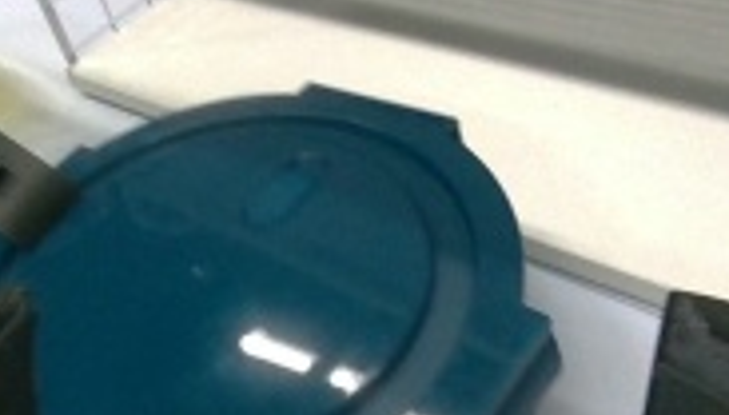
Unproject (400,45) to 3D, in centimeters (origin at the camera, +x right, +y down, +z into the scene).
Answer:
(1.3, -6.5, 36.7)

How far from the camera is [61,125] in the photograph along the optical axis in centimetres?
39.8

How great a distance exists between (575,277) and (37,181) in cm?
16.2

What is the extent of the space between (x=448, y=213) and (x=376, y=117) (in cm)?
4.3

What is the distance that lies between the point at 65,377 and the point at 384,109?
113mm

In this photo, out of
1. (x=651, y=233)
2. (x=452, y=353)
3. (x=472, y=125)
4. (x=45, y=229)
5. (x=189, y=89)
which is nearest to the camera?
(x=452, y=353)

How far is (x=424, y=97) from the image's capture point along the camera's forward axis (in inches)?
13.33

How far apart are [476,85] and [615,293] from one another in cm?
10.5

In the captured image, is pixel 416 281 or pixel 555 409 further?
pixel 555 409

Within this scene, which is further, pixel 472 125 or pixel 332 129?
pixel 472 125

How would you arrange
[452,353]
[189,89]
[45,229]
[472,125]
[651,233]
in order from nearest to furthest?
[452,353] → [45,229] → [651,233] → [472,125] → [189,89]

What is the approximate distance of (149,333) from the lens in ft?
0.633

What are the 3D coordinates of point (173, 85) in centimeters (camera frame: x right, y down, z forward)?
(-8.4, -5.3, 37.8)

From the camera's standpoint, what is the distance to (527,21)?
0.363 m

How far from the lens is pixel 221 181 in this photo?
0.229 metres

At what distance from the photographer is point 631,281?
261mm

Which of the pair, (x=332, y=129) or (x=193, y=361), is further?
(x=332, y=129)

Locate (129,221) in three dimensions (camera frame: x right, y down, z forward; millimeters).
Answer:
(-62, 4, 223)

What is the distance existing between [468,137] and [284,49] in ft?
0.346

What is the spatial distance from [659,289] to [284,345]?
0.122 m

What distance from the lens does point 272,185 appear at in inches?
8.86

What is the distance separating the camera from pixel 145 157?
24.3cm

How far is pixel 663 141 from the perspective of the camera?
0.298 meters
